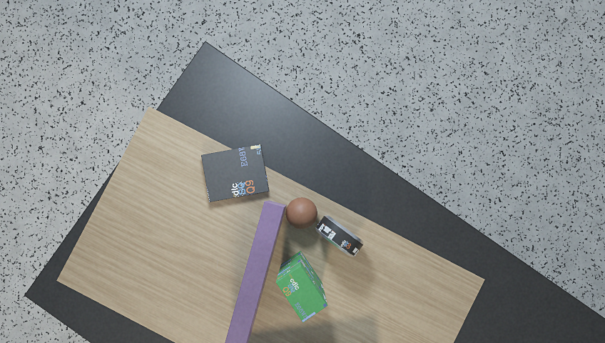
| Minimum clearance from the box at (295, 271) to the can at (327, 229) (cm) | 4.7cm |
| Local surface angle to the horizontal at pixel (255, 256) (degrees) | 0 degrees |
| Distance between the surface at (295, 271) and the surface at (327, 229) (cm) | 15.5cm |
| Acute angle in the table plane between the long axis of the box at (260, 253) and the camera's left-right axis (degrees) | 75 degrees |
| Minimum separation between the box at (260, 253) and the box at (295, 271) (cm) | 1.9cm |
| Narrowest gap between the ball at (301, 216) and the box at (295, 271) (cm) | 4.1cm |
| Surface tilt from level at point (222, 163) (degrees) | 0 degrees |
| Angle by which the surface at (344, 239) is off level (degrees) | 7 degrees |
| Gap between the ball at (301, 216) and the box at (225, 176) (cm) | 4.3cm |
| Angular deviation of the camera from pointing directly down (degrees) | 2 degrees |
